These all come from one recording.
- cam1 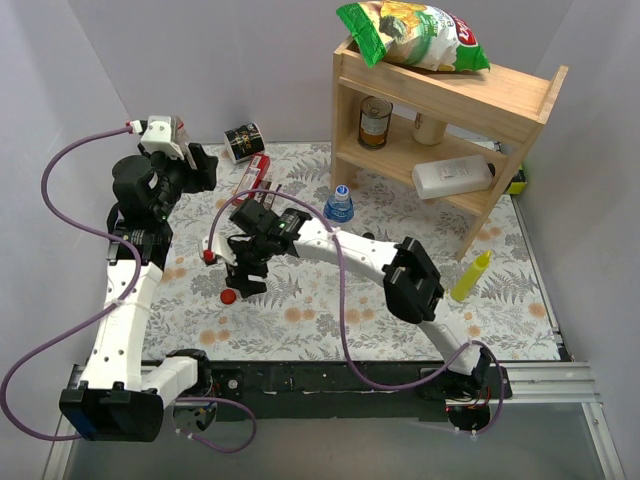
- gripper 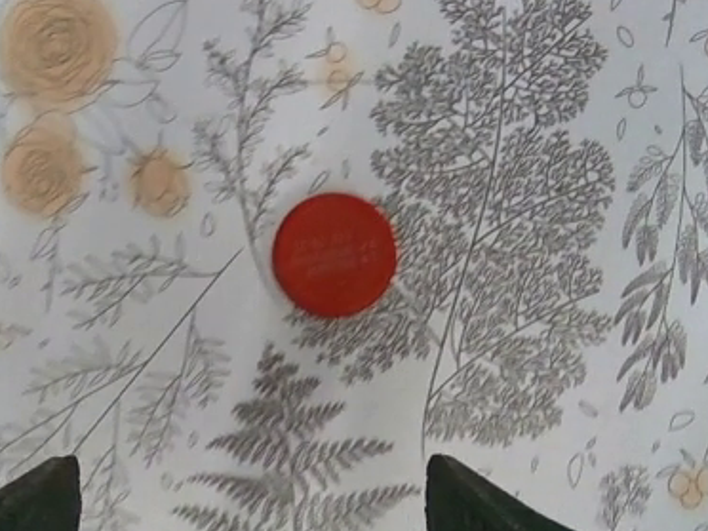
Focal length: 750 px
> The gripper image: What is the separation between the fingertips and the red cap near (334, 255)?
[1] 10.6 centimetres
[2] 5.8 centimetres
[1]
